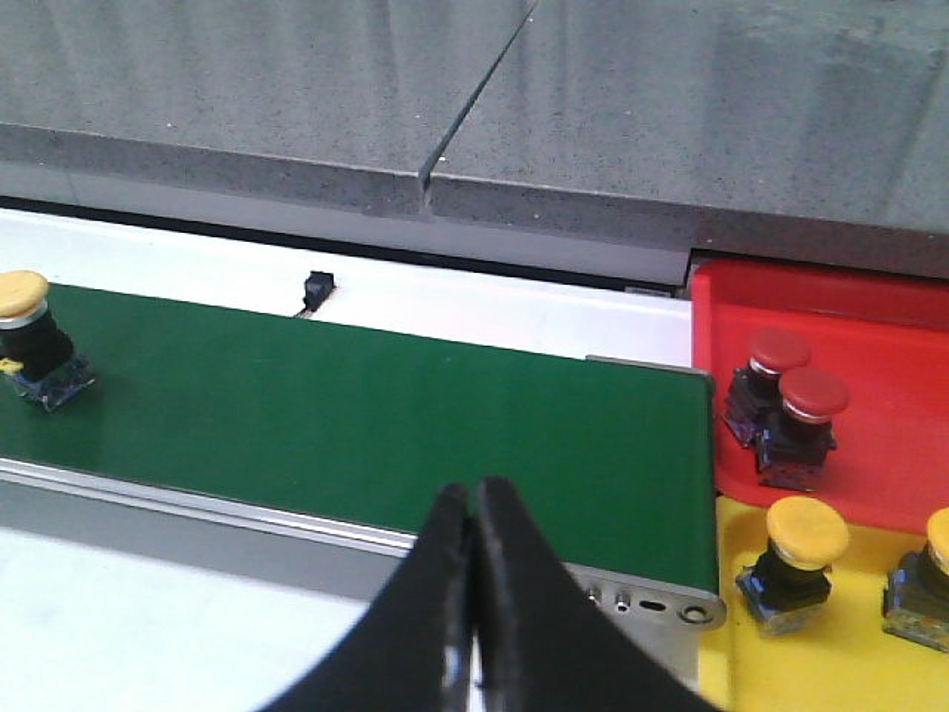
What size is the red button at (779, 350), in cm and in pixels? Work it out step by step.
Real size ≈ 3.4 cm
Endpoints: (751, 350), (810, 350)
Size in pixels = 810 - 751 = 59 px
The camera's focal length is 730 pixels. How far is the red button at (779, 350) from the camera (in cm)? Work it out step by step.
Distance from the camera = focal length × real size / size in pixels = 730 × 3.4 / 59 = 42.1 cm
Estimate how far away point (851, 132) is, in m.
0.653
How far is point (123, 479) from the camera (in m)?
0.389
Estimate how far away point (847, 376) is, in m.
0.541
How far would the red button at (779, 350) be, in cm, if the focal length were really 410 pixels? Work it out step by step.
Distance from the camera = focal length × real size / size in pixels = 410 × 3.4 / 59 = 23.6 cm
